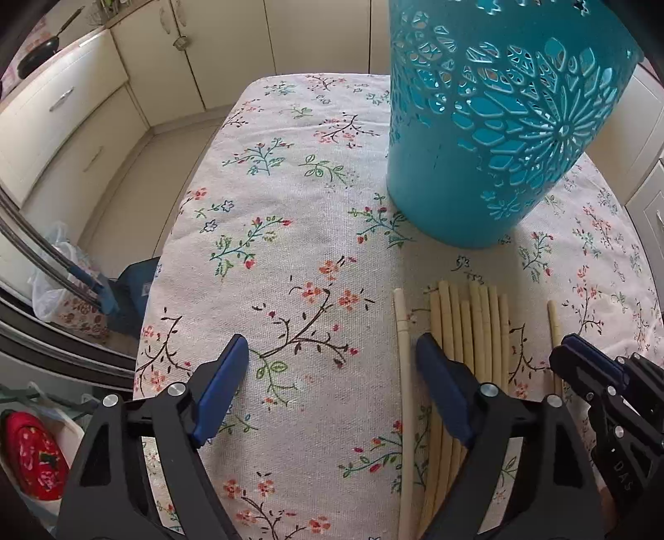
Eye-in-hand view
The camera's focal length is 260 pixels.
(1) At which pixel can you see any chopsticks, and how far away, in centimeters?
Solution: (469, 332), 11.7 centimeters
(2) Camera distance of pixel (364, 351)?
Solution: About 11.7 centimeters.
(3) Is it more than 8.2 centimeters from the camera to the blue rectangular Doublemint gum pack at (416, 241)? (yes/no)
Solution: I can't spot any blue rectangular Doublemint gum pack.
